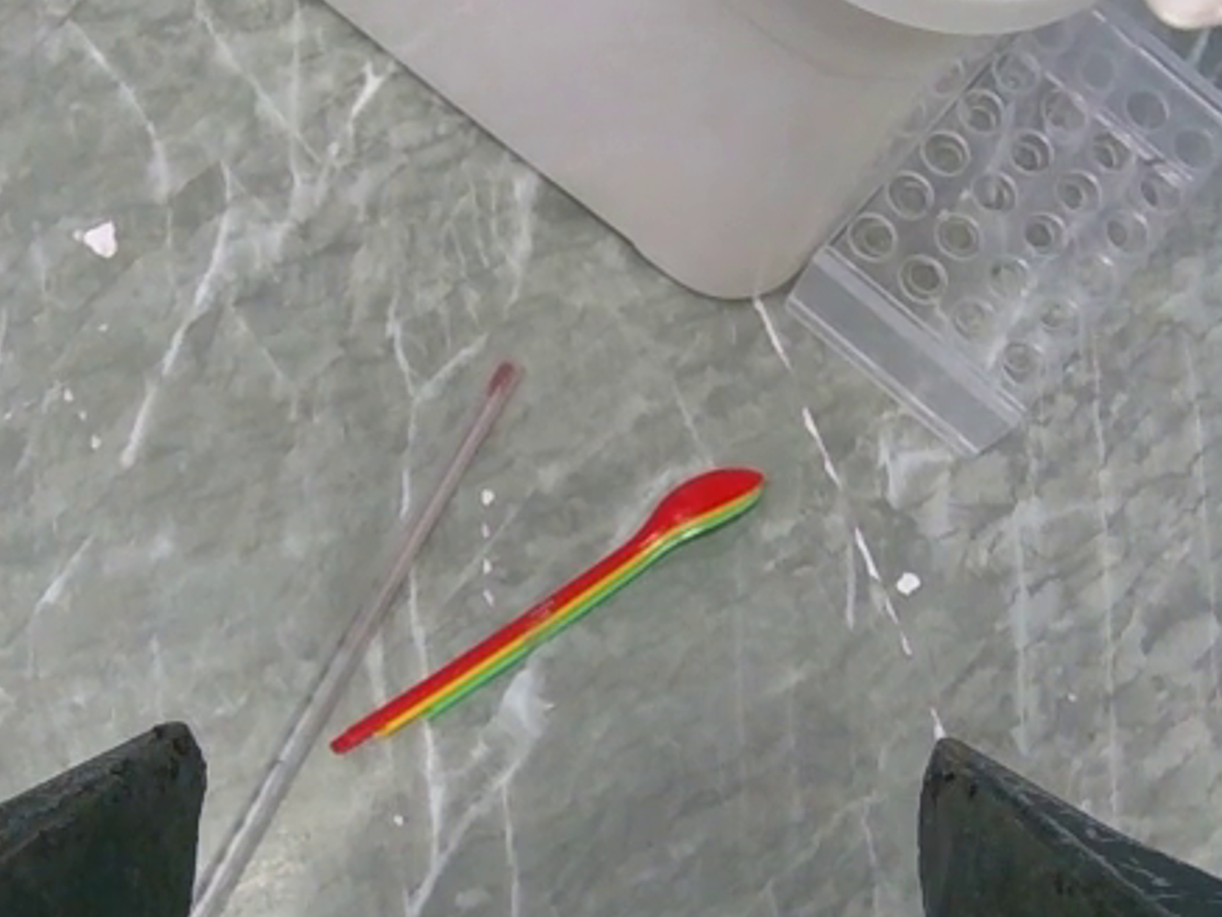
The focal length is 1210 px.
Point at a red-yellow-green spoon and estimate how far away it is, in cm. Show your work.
Location: (714, 496)
Endpoints: (332, 750), (754, 470)
Apparent size = √((754 - 332)² + (750 - 470)²) = 506 px
True size ≈ 14.6 cm
Depth = focal length · true size / apparent size = 1210 · 14.6 / 506 = 34.9 cm
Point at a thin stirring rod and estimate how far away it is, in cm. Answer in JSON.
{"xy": [239, 845], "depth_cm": 32.4}
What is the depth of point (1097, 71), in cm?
40.1
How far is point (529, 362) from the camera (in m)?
0.361
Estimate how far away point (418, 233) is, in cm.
36.4
